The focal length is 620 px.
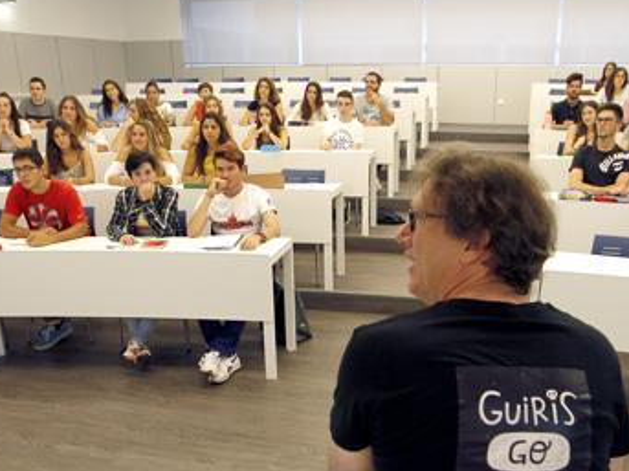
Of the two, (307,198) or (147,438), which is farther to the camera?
(307,198)

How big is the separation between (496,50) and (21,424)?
32.4 feet

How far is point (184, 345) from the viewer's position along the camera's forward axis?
3948 millimetres

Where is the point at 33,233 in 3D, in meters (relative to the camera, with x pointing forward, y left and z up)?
(3.61, 1.55, 0.01)

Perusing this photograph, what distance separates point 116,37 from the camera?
12.7 meters

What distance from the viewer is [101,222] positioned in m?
4.41

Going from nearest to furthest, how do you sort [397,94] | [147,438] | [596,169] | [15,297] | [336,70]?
[147,438], [15,297], [596,169], [397,94], [336,70]

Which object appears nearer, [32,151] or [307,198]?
[32,151]

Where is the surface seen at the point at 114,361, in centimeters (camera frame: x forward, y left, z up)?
(376, 118, -75)

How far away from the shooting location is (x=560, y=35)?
10.5 m

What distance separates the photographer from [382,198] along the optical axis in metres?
6.35

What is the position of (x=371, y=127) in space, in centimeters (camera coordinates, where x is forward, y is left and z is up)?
(614, -57, 106)

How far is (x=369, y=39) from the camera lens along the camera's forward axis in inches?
451

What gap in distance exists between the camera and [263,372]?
3.50 meters

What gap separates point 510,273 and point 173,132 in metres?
6.35

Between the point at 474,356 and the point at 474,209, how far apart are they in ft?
0.69

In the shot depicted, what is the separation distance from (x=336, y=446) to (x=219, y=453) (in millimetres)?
2043

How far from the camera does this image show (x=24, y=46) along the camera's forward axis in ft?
33.5

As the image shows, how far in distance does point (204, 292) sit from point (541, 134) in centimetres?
412

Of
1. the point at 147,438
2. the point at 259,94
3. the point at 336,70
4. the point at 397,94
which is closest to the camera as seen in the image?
the point at 147,438

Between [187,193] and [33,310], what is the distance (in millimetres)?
1244

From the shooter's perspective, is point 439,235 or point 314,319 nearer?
point 439,235

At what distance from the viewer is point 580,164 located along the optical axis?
4215 mm
